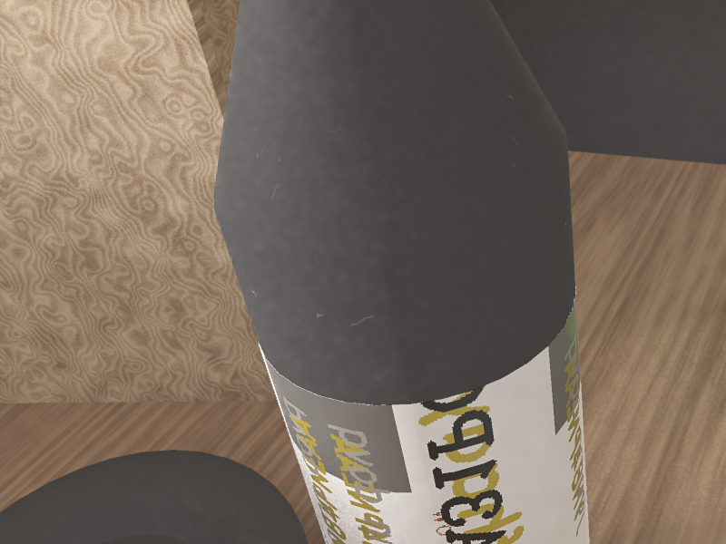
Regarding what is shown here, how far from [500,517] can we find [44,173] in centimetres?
25.2

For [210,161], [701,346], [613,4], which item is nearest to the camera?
[210,161]

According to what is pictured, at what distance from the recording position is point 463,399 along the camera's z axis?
0.528 ft

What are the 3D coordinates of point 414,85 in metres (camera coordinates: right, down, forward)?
(0.009, -0.032, 0.136)

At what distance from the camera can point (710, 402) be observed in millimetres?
344

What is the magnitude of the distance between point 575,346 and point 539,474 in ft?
0.10

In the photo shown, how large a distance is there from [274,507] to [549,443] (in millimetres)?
170

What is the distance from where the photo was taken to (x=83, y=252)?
1.196 feet

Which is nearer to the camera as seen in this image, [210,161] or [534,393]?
[534,393]

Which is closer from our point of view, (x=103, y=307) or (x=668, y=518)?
(x=668, y=518)

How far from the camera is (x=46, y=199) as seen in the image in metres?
0.35

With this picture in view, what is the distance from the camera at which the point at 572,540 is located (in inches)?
8.13

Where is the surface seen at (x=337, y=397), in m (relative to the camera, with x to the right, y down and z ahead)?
(-0.005, 0.026, 0.165)

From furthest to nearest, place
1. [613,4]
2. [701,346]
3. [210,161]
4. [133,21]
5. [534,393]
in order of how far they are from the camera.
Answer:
[613,4] → [701,346] → [210,161] → [133,21] → [534,393]

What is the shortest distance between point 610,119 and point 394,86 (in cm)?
67.5

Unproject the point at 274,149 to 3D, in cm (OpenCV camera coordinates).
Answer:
(-1.6, -2.2, 14.4)

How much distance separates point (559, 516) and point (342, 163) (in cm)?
11.0

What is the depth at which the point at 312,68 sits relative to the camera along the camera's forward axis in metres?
0.14

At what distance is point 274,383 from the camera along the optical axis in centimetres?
18.5

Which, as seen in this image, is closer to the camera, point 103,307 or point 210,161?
point 210,161

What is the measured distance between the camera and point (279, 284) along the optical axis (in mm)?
154

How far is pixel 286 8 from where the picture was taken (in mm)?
137

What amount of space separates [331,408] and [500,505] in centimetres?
4.6
